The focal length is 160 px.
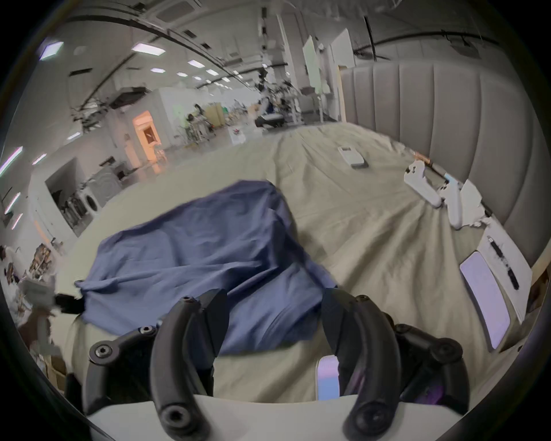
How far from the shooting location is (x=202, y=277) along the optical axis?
214mm

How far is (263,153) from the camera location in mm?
584

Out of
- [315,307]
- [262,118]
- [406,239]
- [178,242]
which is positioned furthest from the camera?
[262,118]

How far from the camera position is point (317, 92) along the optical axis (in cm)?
268.6

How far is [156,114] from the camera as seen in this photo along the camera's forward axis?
460.0 centimetres

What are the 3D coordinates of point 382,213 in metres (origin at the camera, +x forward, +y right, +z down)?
(0.243, 0.186, -0.012)

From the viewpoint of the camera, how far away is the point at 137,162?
5255 mm

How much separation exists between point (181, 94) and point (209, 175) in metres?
7.766

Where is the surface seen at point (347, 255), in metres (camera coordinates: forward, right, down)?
(0.203, 0.096, 0.047)

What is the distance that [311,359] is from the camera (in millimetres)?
120

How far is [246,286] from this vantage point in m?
0.185

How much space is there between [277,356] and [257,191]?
280 millimetres

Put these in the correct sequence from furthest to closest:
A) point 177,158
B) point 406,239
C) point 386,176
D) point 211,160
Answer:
point 177,158
point 211,160
point 386,176
point 406,239

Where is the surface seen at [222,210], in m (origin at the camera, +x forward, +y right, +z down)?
(0.308, -0.104, -0.021)

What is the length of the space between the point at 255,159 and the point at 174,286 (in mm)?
484

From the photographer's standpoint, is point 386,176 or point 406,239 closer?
point 406,239

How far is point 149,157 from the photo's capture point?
547.2 centimetres

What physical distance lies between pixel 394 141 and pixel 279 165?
46.0 centimetres

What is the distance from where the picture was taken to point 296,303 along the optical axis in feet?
0.499

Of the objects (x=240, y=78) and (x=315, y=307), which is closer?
(x=315, y=307)

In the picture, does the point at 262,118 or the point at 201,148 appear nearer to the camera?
the point at 262,118

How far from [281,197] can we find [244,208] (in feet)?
0.247

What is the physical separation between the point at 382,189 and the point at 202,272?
371 millimetres
